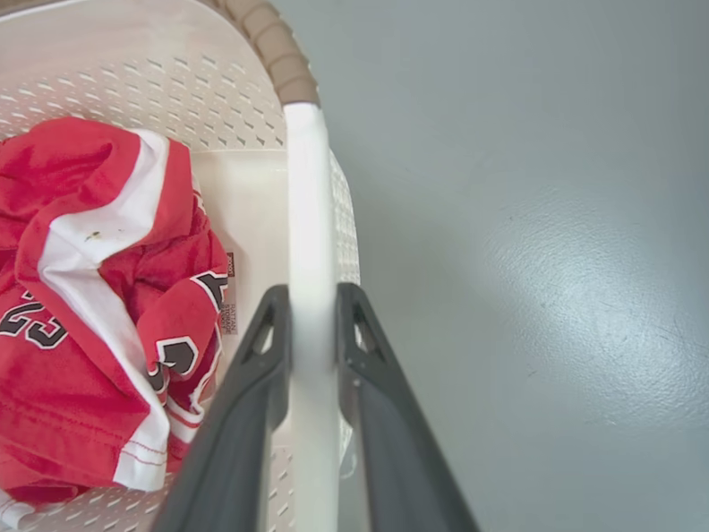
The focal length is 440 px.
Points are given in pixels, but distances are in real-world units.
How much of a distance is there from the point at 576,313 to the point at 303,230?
0.563ft

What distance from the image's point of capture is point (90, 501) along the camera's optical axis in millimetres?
201

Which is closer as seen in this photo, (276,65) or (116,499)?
(276,65)

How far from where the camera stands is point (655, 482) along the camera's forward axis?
217 millimetres

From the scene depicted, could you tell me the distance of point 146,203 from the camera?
0.198 metres

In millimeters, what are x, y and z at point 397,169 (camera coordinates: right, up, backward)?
(23, 52, -240)

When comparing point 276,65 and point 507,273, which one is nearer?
point 276,65

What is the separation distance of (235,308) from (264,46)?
153mm

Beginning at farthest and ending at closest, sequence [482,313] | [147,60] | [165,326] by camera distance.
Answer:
[482,313] > [165,326] > [147,60]

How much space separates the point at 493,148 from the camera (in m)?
0.229

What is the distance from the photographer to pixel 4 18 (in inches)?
5.16

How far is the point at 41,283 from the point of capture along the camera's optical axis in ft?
0.602

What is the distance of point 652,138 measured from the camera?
21.3cm

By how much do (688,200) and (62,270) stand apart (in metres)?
0.285

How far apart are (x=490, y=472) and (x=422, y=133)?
0.585 feet

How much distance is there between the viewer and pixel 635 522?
22.0 cm

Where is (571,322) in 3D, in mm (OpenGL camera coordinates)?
(102, -27, -223)
